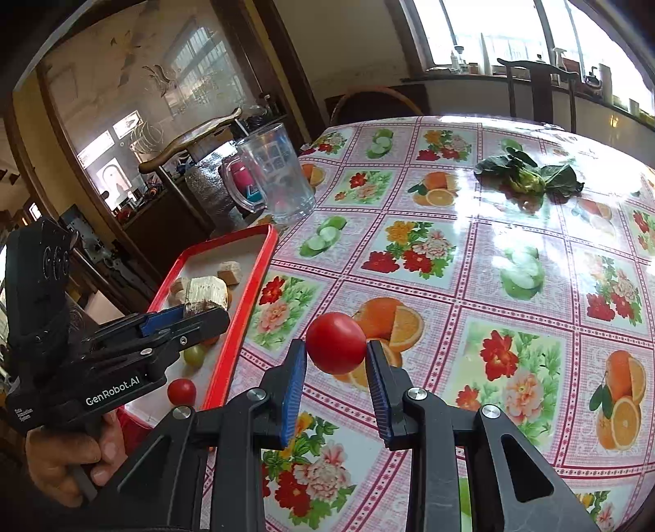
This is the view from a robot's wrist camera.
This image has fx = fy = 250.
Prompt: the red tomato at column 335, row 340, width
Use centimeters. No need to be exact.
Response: 3 cm

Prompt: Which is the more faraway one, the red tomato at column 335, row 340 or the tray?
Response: the tray

